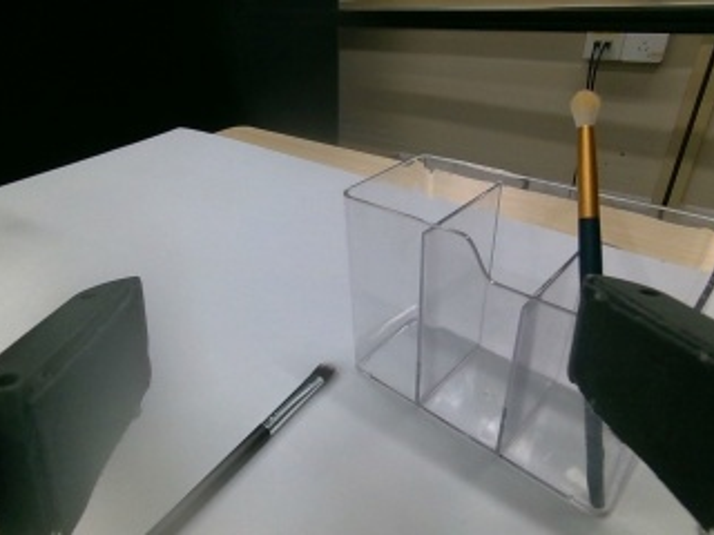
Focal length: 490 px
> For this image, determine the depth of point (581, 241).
0.191 m
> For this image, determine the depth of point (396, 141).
1.805 m
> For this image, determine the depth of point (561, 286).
0.191 m
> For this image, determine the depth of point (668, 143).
1.300 m
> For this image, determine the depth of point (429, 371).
0.217 m
